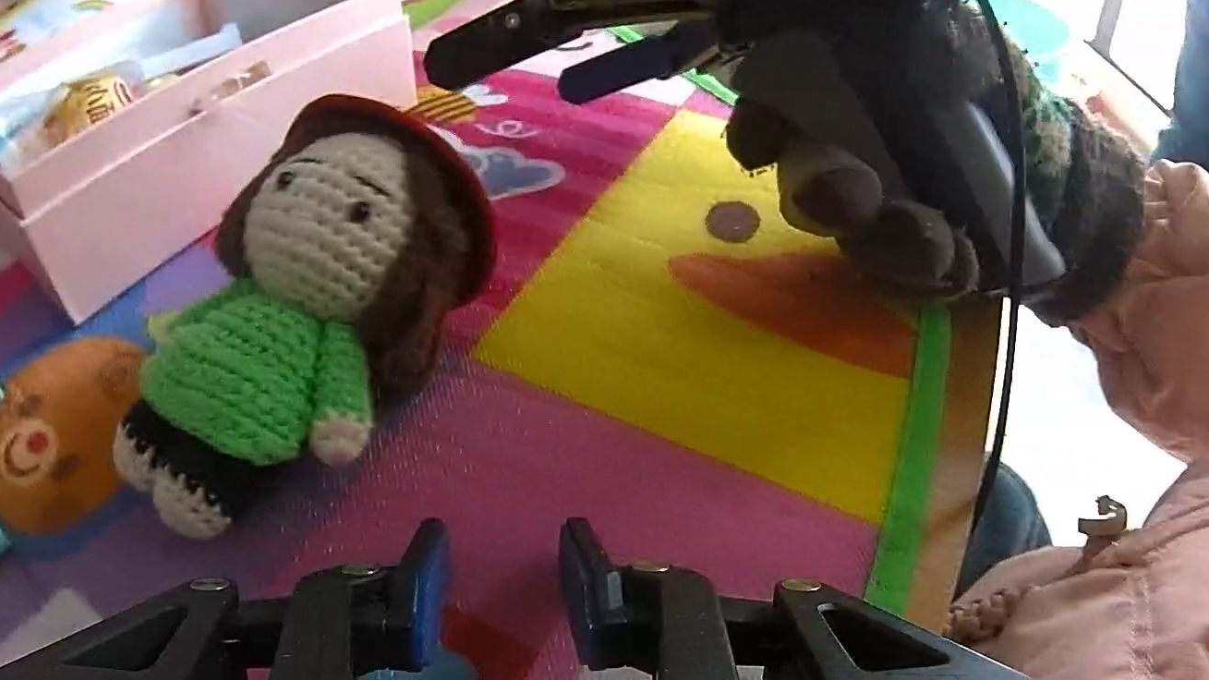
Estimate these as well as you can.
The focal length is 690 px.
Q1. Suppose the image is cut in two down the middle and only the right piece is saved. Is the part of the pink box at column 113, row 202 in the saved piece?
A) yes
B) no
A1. B

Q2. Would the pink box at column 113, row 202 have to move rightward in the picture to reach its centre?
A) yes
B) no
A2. A

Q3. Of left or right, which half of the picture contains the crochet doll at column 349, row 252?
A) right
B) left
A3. B

